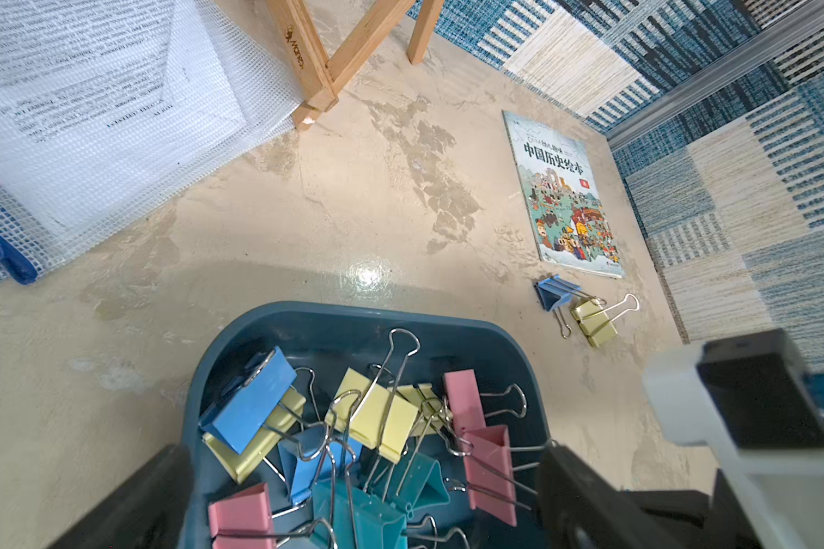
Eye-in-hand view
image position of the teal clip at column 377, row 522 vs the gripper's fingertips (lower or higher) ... Lower.
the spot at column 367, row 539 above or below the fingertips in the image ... Below.
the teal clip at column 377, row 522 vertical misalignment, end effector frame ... Down: 5 in.
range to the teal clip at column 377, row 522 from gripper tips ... 5 in.
